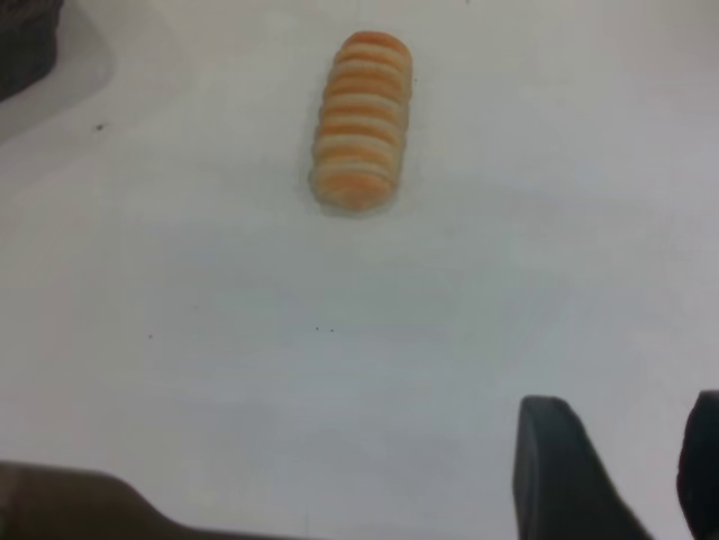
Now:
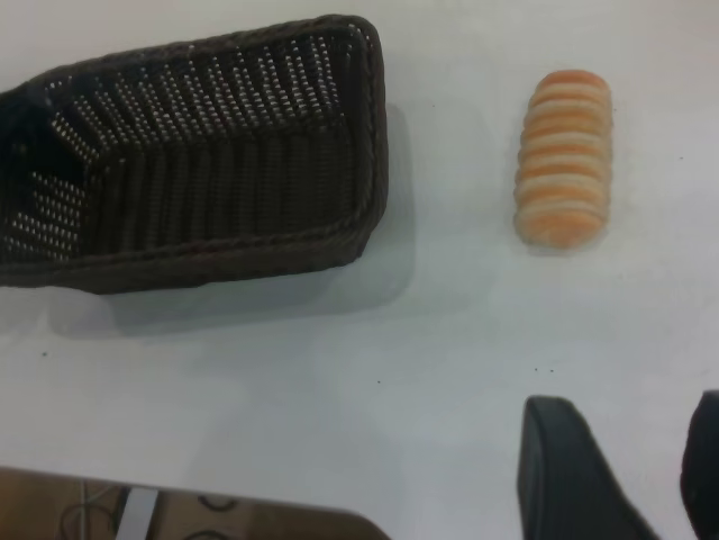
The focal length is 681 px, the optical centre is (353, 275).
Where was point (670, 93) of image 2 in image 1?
[466, 71]
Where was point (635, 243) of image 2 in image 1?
[421, 212]
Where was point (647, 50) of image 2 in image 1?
[450, 25]
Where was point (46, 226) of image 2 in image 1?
out of view
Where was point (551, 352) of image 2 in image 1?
[333, 312]
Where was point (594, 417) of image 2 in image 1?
[368, 377]
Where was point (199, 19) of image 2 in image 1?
out of view
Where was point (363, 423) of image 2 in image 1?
[130, 379]
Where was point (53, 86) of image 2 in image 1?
out of view
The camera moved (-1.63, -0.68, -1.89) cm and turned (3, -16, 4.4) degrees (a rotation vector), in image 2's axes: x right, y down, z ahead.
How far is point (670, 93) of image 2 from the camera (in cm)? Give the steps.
Match in image 1: (466, 71)
Lens distortion: small
Corrected for the turn = (466, 71) rotated by (-3, 16, -4.4) degrees = (656, 77)
Shift in y = 77 - 93 = -16 px
Pixels from centre = 77 - 275 = -198 px
Depth = (focal length * move down - pixels from centre * move ahead) / shift = (681 * (-0.68) - (-198) * (-1.89)) / (-16) = (-463.08 - 374.22) / (-16) = -837.3 / (-16) = 52.3 cm
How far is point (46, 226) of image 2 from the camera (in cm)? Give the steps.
Match in image 1: out of view, so can't triangulate
Estimated depth ~ 53.6 cm
